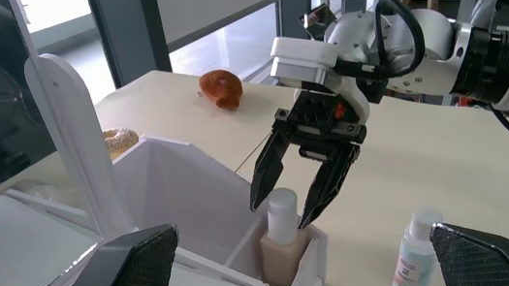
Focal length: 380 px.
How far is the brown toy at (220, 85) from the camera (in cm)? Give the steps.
Actual span ≈ 8.3 cm
Edges: (208, 72), (238, 103)
Span in pixels = sqrt((238 - 208)^2 + (103 - 72)^2) = 43 px
Depth = focal length * actual span / span in pixels = 380 * 8.3 / 43 = 73.3 cm
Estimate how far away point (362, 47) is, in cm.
27.9
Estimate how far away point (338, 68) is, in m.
0.27
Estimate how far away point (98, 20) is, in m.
1.06
